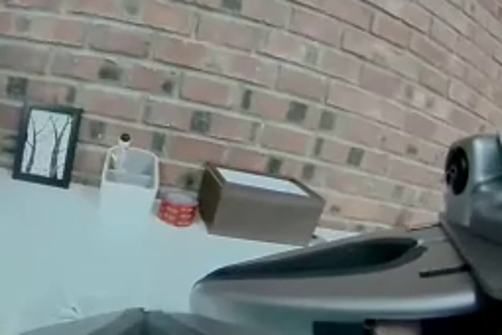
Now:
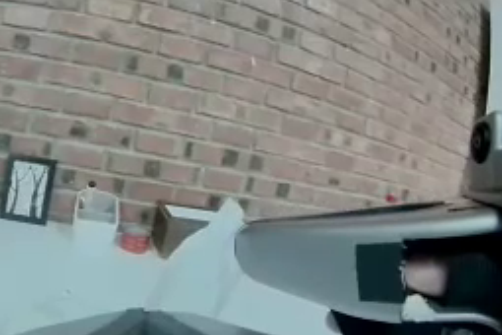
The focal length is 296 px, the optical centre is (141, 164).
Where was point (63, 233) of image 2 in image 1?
[90, 198]
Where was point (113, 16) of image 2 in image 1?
out of view
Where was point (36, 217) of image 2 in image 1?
[57, 178]
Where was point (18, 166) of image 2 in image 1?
[36, 116]
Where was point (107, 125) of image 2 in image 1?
[145, 65]
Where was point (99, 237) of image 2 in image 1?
[133, 205]
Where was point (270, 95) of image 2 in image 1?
[346, 37]
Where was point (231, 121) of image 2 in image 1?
[299, 65]
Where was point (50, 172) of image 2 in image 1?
[74, 123]
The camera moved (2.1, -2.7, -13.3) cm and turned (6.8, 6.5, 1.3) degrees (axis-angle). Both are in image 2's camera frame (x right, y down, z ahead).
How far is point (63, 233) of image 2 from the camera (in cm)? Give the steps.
Same point in image 1: (90, 198)
Lens distortion: small
Without the rotation = (90, 198) rotated by (-6.8, -6.5, -1.3) degrees = (54, 237)
Parallax in x = 54 - 63 = -9 px, too small to triangulate
Depth ≈ 63.7 cm
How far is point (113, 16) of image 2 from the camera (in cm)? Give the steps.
Same point in image 1: out of view, so can't triangulate
Depth ≈ 63.8 cm
